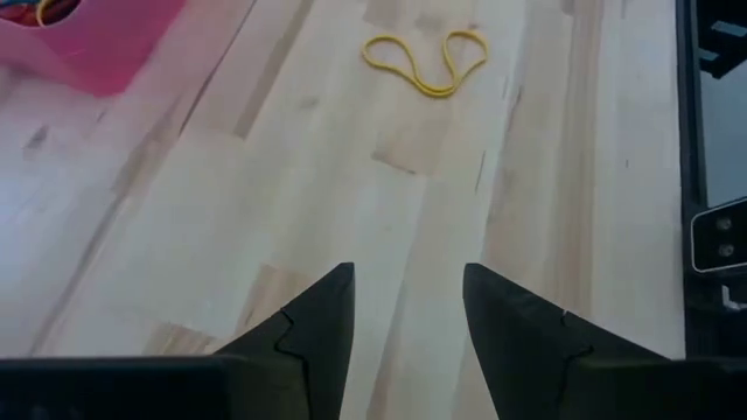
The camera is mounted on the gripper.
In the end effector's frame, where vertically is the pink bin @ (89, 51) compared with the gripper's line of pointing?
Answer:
0.071 metres up
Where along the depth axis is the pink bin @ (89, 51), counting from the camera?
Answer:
0.234 metres
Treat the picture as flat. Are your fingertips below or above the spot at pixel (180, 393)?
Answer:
above
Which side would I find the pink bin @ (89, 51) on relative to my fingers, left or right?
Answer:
left
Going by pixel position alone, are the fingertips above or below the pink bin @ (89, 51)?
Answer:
below
